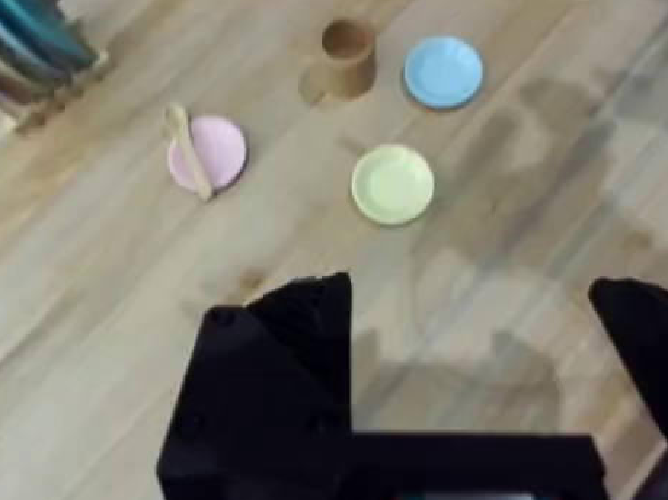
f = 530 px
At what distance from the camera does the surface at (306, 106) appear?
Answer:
55.3 centimetres.
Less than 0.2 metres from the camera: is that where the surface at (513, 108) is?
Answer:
No.
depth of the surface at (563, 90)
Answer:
53.1 centimetres.
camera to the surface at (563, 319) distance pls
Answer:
47.2 centimetres.
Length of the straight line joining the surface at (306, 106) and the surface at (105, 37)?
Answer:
24.6 centimetres.
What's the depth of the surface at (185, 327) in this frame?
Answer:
50.3 centimetres.
